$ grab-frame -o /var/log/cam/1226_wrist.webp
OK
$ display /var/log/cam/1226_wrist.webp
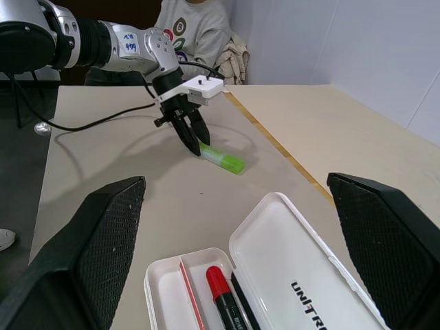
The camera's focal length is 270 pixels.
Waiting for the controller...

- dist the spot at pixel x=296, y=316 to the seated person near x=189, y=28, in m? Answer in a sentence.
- Measured point to point, the spot at pixel x=296, y=316 and the seated person near x=189, y=28 are 1.290 metres apart.
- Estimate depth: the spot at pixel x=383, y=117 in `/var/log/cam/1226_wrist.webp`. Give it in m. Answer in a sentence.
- The camera depth at the spot at pixel x=383, y=117 in `/var/log/cam/1226_wrist.webp` is 0.710 metres.
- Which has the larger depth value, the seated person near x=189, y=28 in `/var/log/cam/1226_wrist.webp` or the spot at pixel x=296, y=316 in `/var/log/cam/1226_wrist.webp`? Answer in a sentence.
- Between the seated person near x=189, y=28 in `/var/log/cam/1226_wrist.webp` and the spot at pixel x=296, y=316 in `/var/log/cam/1226_wrist.webp`, the more distant from the lens is the seated person near x=189, y=28 in `/var/log/cam/1226_wrist.webp`.
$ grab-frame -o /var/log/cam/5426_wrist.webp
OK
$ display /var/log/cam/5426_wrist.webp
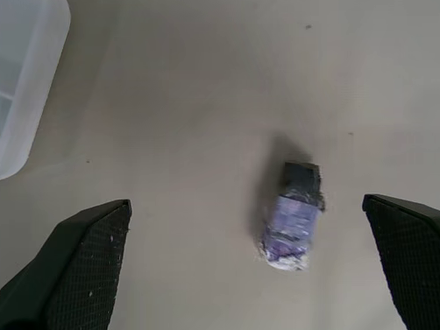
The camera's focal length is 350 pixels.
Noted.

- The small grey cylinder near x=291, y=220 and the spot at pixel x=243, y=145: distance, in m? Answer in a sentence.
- The spot at pixel x=243, y=145 lies at a distance from the small grey cylinder near x=291, y=220 of about 0.038 metres.
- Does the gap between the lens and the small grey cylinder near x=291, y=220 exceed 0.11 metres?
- Yes.
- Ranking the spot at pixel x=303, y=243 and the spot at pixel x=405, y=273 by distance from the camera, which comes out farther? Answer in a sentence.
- Ranking the spot at pixel x=303, y=243 and the spot at pixel x=405, y=273 by depth, the farther comes out as the spot at pixel x=303, y=243.
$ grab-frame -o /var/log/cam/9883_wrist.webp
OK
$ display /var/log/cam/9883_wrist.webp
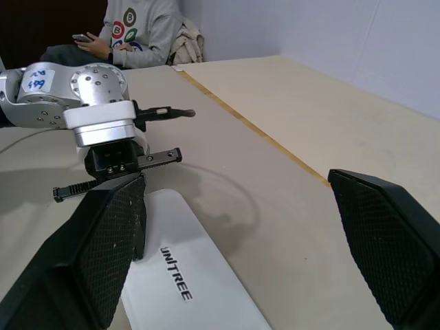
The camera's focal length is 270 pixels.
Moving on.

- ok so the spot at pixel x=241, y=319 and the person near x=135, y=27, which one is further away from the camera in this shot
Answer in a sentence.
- Of the pair the spot at pixel x=241, y=319 and the person near x=135, y=27, the one farther out is the person near x=135, y=27.
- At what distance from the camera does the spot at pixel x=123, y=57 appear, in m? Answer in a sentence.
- The spot at pixel x=123, y=57 has a depth from the camera of 1.187 metres.
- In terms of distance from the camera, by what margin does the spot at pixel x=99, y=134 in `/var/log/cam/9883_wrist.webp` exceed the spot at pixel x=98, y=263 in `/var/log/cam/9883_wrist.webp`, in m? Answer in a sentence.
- Seen from the camera, the spot at pixel x=99, y=134 in `/var/log/cam/9883_wrist.webp` lies further off than the spot at pixel x=98, y=263 in `/var/log/cam/9883_wrist.webp` by about 0.141 metres.
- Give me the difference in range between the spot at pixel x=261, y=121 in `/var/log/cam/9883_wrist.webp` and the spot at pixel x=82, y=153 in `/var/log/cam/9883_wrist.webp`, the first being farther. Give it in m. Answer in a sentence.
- The spot at pixel x=261, y=121 in `/var/log/cam/9883_wrist.webp` is farther from the camera than the spot at pixel x=82, y=153 in `/var/log/cam/9883_wrist.webp` by 0.267 metres.
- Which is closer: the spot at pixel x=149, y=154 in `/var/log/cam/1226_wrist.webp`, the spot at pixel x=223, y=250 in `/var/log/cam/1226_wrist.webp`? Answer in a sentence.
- Of the spot at pixel x=149, y=154 in `/var/log/cam/1226_wrist.webp` and the spot at pixel x=223, y=250 in `/var/log/cam/1226_wrist.webp`, the shallower in depth is the spot at pixel x=223, y=250 in `/var/log/cam/1226_wrist.webp`.
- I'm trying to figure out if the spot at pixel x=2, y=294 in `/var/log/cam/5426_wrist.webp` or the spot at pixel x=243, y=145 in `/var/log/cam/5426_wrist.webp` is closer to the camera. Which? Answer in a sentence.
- Checking the spot at pixel x=2, y=294 in `/var/log/cam/5426_wrist.webp` against the spot at pixel x=243, y=145 in `/var/log/cam/5426_wrist.webp`, the one with less depth is the spot at pixel x=2, y=294 in `/var/log/cam/5426_wrist.webp`.
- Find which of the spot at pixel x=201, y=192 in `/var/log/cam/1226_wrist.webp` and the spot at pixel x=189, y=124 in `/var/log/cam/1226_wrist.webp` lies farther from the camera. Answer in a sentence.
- For the spot at pixel x=201, y=192 in `/var/log/cam/1226_wrist.webp` versus the spot at pixel x=189, y=124 in `/var/log/cam/1226_wrist.webp`, the deeper object is the spot at pixel x=189, y=124 in `/var/log/cam/1226_wrist.webp`.
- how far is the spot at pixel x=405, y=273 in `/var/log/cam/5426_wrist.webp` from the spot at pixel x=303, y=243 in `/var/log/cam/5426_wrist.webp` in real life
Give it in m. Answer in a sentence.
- Going straight from the spot at pixel x=303, y=243 in `/var/log/cam/5426_wrist.webp` to the spot at pixel x=405, y=273 in `/var/log/cam/5426_wrist.webp` covers 0.057 metres.
